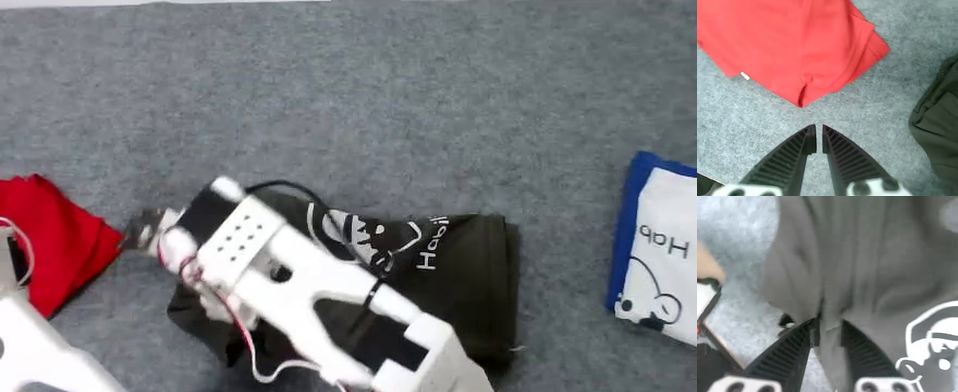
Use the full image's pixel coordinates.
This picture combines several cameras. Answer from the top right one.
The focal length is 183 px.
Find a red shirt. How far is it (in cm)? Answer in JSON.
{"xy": [787, 45], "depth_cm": 20.7}
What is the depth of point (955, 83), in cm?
22.6
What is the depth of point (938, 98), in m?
0.23
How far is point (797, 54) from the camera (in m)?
0.21
